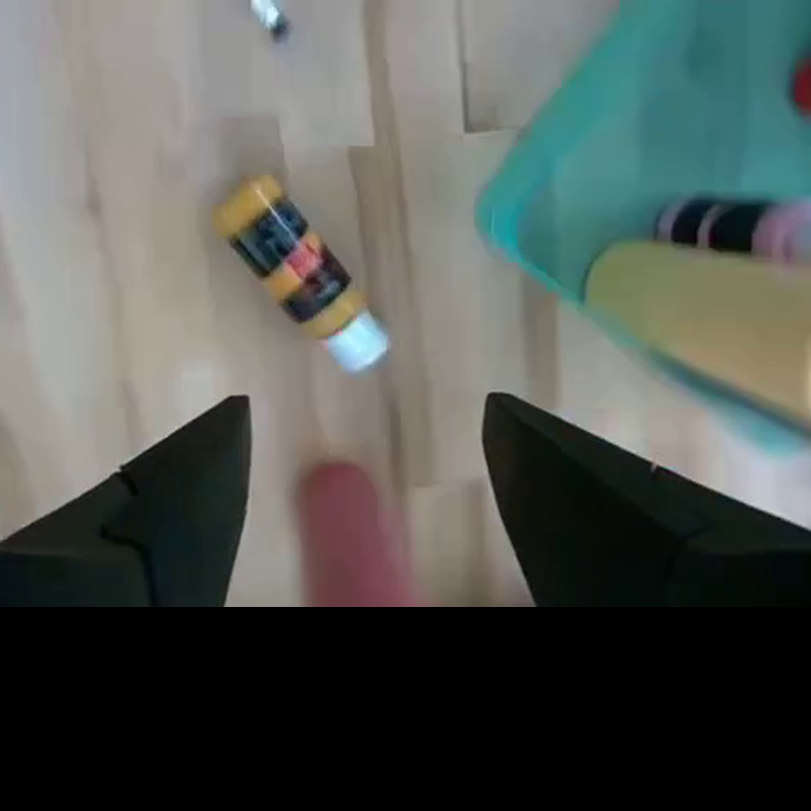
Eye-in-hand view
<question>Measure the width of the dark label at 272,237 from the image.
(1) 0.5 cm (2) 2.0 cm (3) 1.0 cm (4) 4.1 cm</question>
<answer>2</answer>
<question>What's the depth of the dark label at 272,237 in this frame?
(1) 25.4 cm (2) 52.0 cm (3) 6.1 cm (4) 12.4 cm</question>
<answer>1</answer>
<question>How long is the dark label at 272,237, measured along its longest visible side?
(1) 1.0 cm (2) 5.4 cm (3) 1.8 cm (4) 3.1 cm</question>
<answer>4</answer>
